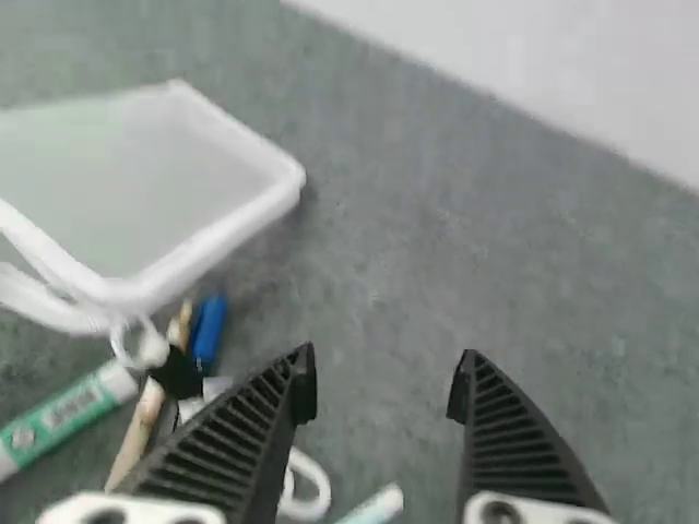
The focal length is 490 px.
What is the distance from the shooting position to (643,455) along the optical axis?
0.992ft

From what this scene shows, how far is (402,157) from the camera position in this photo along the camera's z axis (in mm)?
391

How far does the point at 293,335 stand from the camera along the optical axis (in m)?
0.294

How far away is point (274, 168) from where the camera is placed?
1.171 feet

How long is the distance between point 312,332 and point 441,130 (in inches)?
8.59

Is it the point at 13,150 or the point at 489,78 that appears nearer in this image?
the point at 13,150

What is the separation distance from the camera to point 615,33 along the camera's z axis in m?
0.409

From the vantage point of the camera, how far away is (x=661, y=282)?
1.245ft

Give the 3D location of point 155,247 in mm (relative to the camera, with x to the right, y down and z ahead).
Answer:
(-126, -9, 303)

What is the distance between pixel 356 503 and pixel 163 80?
0.327m

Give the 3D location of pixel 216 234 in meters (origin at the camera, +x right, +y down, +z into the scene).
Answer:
(-0.082, -0.016, 0.281)

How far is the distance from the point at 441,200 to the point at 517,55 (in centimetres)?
18.1

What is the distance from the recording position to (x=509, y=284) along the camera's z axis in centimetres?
34.8

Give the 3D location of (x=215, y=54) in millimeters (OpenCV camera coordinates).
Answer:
(-119, -172, 407)

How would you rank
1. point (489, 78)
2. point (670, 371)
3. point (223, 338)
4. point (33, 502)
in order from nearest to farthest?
point (33, 502), point (223, 338), point (670, 371), point (489, 78)

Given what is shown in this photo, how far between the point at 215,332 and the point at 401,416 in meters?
0.117

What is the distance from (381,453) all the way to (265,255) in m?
0.140

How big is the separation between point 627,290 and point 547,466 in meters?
0.329

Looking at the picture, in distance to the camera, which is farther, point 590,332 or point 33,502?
point 590,332

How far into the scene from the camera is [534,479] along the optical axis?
81mm

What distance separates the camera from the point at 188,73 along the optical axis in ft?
1.274

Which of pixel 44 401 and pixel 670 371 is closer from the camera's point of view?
pixel 44 401

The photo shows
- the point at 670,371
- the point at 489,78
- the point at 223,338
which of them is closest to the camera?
the point at 223,338
